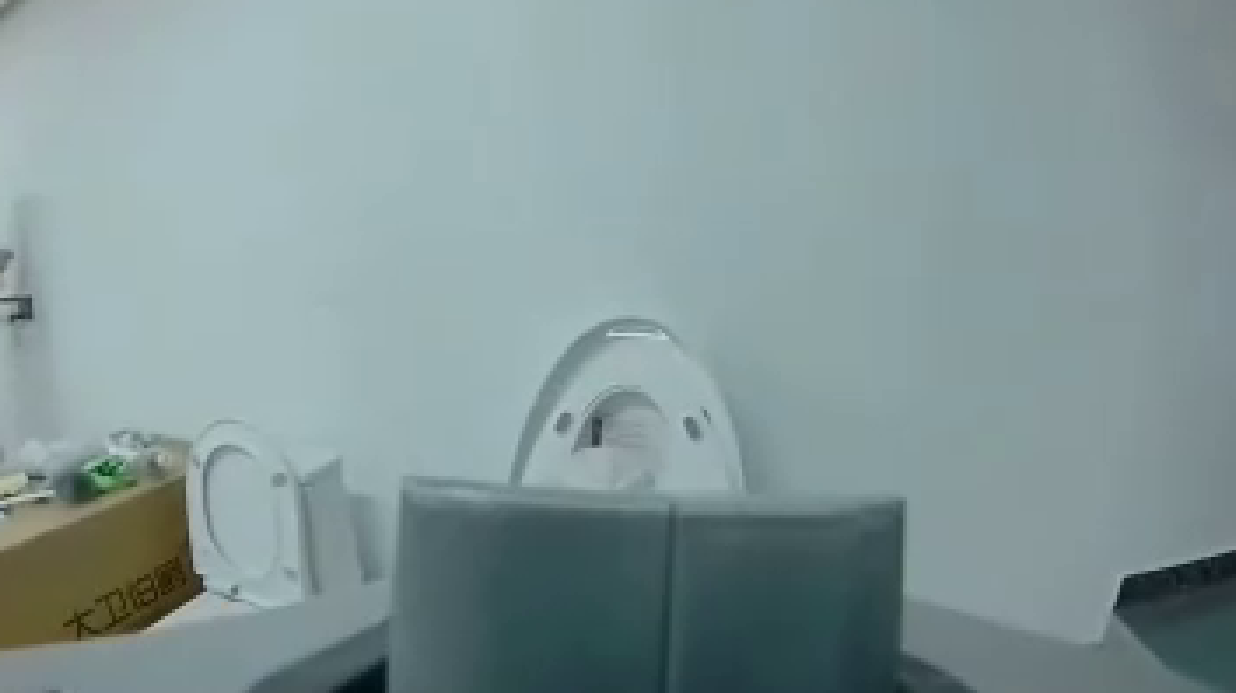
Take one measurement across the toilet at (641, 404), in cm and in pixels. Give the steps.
True size ≈ 33.6 cm
Edges: (536, 401), (725, 408)
Apparent size = sqrt((725 - 536)^2 + (408 - 401)^2) = 189 px
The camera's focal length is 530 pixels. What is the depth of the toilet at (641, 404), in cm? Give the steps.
Depth = focal length * true size / apparent size = 530 * 33.6 / 189 = 94.2 cm
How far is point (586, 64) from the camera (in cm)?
99.7
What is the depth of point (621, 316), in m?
0.980
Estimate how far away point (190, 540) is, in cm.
95.3
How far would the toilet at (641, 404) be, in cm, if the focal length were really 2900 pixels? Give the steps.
Depth = focal length * true size / apparent size = 2900 * 33.6 / 189 = 515.6 cm
